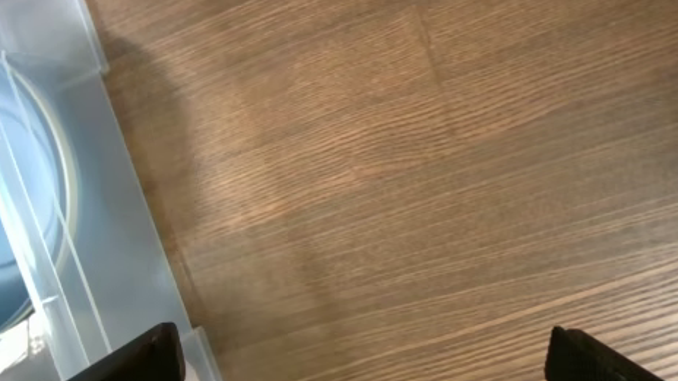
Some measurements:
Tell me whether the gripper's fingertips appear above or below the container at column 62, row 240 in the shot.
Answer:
Below.
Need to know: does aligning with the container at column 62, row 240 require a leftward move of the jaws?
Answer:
Yes.
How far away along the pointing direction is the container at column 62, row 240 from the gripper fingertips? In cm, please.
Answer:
About 14.1 cm.
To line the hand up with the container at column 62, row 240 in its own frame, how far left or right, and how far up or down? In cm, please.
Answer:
16.9 cm to the left, then 6.6 cm down.
